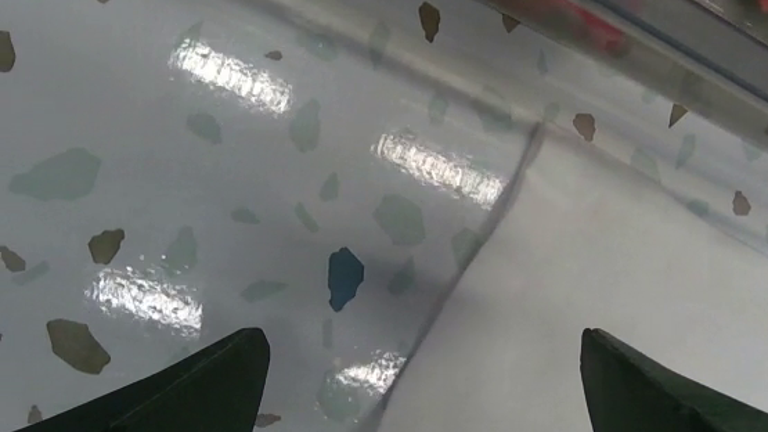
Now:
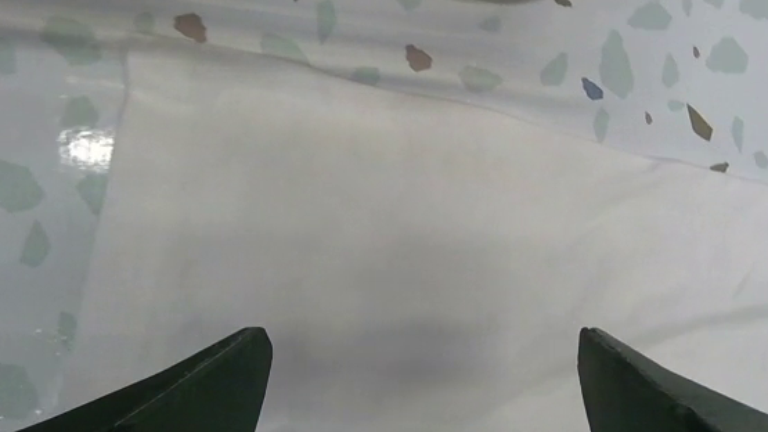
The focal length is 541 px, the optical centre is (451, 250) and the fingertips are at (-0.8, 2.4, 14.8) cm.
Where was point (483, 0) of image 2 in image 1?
out of view
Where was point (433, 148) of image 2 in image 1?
[725, 284]
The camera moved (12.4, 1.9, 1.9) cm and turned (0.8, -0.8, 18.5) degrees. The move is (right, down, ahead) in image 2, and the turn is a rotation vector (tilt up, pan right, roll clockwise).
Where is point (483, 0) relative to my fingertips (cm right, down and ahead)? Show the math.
Match in image 1: out of view, so can't triangulate
Estimated depth ≈ 20.7 cm
Right of the camera = (x - centre x) · depth / focal length = (483 - 451) · 20.7 / 541 = 1.2 cm
Down from the camera = (y - centre y) · depth / focal length = (0 - 250) · 20.7 / 541 = -9.6 cm
Offset = (right, down, depth) - fingertips = (1.2, -9.6, 20.7) - (-0.8, 2.4, 14.8) = (2.0, -12.0, 5.9) cm
Is that point where the fingertips would close? no
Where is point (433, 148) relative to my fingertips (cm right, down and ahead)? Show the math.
Match in image 1: (725, 284)
Lens distortion: small
Corrected for the turn = (725, 284) rotated by (-0.8, 0.8, -18.5) degrees = (732, 201)
Shift in x = 732 - 433 = 299 px
Pixels from centre = 732 - 451 = 281 px
Depth = (focal length · move right - pixels from centre · move ahead) / shift = (541 · 12.4 - 281 · 1.9) / 299 = (6708.4 - 533.9) / 299 = 6174.5 / 299 = 20.7 cm
Right of the camera = (x - centre x) · depth / focal length = (433 - 451) · 20.7 / 541 = -0.7 cm
Down from the camera = (y - centre y) · depth / focal length = (148 - 250) · 20.7 / 541 = -3.9 cm
Offset = (right, down, depth) - fingertips = (-0.7, -3.9, 20.7) - (-0.8, 2.4, 14.8) = (0.1, -6.3, 5.9) cm
Is that point where the fingertips would close? no
